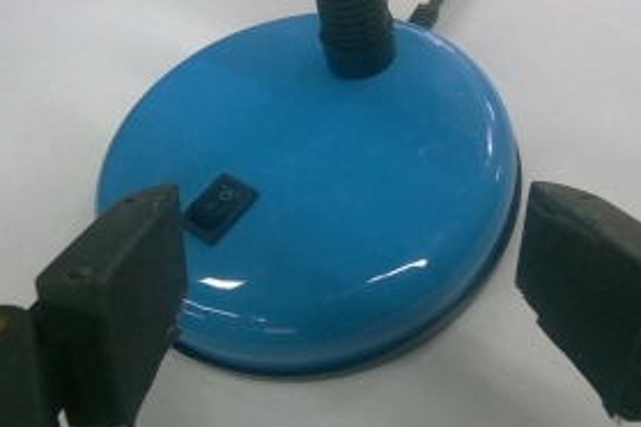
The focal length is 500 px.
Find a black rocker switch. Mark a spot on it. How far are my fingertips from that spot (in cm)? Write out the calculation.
Where the fingertips would meet: pixel (355, 249), depth ~ 11.2 cm
Black rocker switch: pixel (219, 207), depth ~ 14.7 cm
Ahead = object depth - fingertip depth = 14.7 - 11.2 = 3.5 cm
Right of the fingertips ~ -3.7 cm
Down from the fingertips ~ -1.0 cm
Total distance = sqrt(ahead**2 + right**2 + down**2) = sqrt(3.5**2 + (-3.7)**2 + (-1.0)**2) = 5.2 cm
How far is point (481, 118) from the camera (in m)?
0.152
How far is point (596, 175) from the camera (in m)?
0.160
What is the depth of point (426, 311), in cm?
13.3
